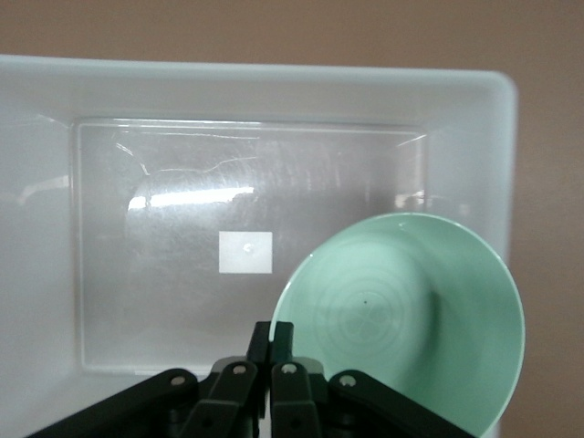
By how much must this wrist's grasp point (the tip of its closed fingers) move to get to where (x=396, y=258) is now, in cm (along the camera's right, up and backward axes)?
(6.6, 4.3, -2.9)

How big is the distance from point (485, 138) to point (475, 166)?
0.02 m

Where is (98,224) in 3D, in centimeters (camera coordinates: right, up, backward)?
(-16.7, -0.2, -29.8)

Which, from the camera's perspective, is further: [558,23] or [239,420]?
[558,23]

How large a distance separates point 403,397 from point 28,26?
0.38 m

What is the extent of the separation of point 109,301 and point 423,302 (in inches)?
10.02

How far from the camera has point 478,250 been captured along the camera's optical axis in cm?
16.0

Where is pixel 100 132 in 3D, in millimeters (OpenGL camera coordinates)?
(-162, 75, -294)

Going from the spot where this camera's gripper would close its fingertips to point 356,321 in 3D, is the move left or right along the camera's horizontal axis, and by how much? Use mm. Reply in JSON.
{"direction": "right", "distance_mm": 45}

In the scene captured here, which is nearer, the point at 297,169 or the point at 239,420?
the point at 239,420

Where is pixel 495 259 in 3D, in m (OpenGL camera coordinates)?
(0.090, -0.016, -0.157)

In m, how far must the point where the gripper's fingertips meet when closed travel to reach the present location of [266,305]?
0.14

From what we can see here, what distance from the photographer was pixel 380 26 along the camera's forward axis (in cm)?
30.1

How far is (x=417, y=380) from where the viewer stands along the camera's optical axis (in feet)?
0.64

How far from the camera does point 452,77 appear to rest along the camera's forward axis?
20.4 centimetres

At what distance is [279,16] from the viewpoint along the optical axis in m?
0.30

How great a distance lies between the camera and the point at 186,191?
11.80 inches

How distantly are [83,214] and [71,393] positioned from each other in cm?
14.3

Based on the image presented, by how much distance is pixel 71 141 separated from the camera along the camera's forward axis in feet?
0.95

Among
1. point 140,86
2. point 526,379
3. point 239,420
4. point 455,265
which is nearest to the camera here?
point 239,420

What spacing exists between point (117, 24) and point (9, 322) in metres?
0.24

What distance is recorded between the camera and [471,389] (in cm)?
16.7

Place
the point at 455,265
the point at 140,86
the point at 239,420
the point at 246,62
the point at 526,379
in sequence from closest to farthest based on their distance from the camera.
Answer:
the point at 239,420 → the point at 455,265 → the point at 140,86 → the point at 246,62 → the point at 526,379

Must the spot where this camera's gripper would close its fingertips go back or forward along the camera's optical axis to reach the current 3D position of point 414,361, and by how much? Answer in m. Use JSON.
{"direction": "forward", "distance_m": 0.036}

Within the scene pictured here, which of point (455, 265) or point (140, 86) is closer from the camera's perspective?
point (455, 265)

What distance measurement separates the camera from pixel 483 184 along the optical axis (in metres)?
0.23

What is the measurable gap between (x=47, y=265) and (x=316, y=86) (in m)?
0.24
